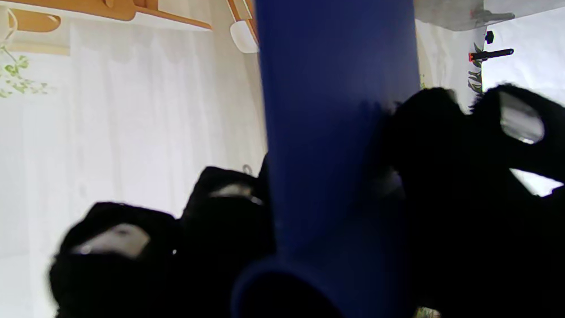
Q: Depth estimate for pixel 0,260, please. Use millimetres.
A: 218 mm
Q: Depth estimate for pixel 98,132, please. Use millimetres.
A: 274 mm
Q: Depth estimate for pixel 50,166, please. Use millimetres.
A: 247 mm
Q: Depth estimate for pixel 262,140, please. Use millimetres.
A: 386 mm
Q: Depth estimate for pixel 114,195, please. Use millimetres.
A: 274 mm
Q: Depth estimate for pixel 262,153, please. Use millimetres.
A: 382 mm
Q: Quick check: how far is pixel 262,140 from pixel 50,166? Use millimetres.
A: 227 mm
